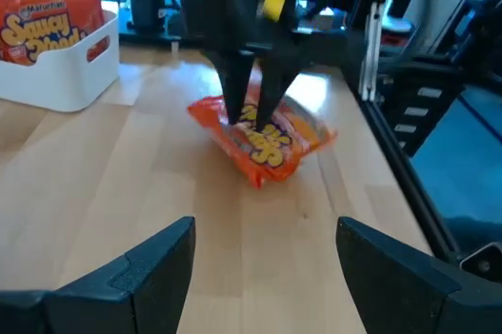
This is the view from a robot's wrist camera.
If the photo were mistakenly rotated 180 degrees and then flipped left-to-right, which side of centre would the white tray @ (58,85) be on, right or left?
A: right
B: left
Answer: B
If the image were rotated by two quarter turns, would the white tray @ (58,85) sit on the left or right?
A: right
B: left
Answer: A
